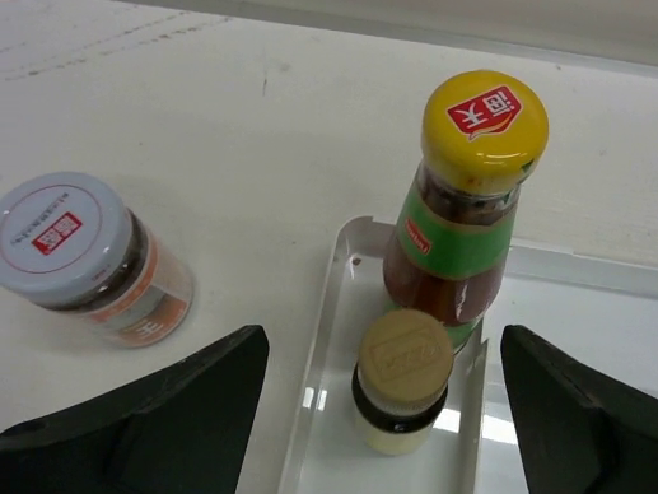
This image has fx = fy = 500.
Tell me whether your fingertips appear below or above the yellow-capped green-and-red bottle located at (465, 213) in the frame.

below

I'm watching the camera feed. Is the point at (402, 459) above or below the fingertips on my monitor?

below

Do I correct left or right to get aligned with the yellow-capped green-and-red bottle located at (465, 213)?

right

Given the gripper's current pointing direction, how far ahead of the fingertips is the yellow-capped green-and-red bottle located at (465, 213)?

roughly 1.1 inches

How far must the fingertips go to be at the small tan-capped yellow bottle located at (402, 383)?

roughly 0.6 inches

